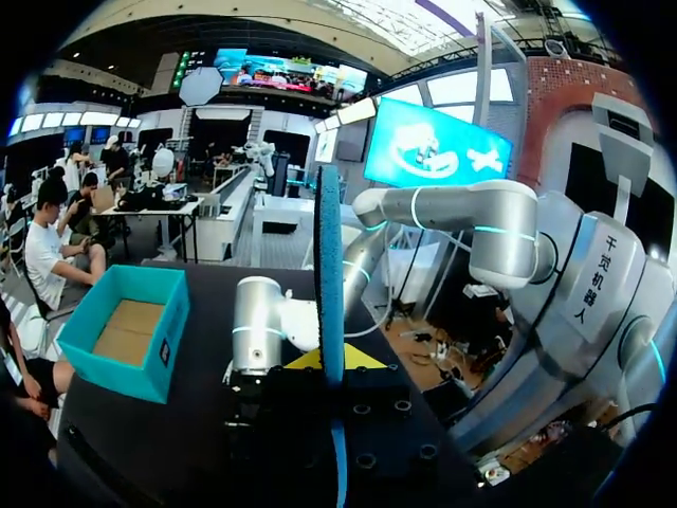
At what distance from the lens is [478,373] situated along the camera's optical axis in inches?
59.63

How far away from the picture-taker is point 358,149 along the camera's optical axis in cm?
543.7

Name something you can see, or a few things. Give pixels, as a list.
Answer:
- insole (330, 265)

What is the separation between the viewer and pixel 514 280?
287 millimetres

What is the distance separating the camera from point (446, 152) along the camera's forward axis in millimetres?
1310

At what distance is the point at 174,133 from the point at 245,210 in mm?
3721

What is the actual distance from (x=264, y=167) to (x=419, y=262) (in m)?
2.514

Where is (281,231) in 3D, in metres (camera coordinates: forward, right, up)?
(3.538, -0.887, 0.452)

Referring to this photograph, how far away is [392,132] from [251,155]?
2046mm

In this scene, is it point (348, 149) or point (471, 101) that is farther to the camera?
point (348, 149)

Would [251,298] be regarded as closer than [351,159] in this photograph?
Yes

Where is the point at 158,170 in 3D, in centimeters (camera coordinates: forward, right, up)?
(287.4, -325.8, 161.0)

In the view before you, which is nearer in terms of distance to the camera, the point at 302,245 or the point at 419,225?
the point at 419,225

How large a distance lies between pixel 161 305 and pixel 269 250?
7.870ft

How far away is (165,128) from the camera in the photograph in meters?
3.890

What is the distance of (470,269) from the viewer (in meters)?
0.347

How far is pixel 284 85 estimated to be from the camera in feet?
15.416

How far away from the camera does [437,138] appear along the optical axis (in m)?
1.283
